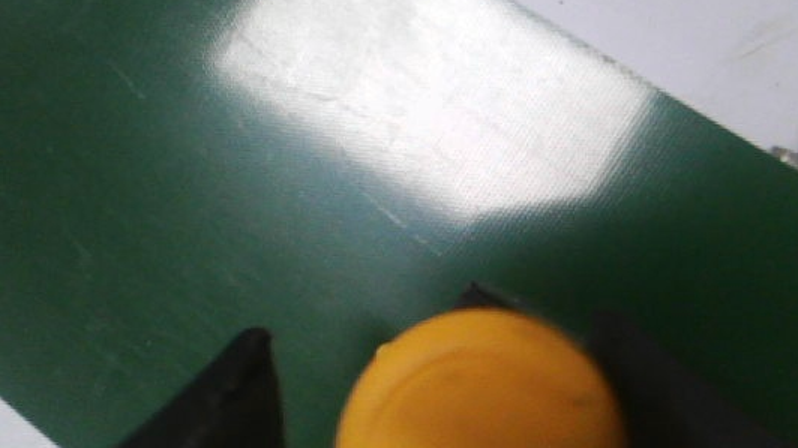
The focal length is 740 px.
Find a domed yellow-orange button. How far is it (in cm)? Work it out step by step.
Pixel: (482, 444)
Opposite edges: (338, 432), (623, 432)
Apparent span = 623 − 338 = 285 px
Physical span ≈ 3.7 cm
Distance = focal length × physical span / apparent span = 740 × 3.7 / 285 = 9.6 cm
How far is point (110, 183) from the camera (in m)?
0.182
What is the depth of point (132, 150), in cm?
18.2
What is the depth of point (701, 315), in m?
0.158
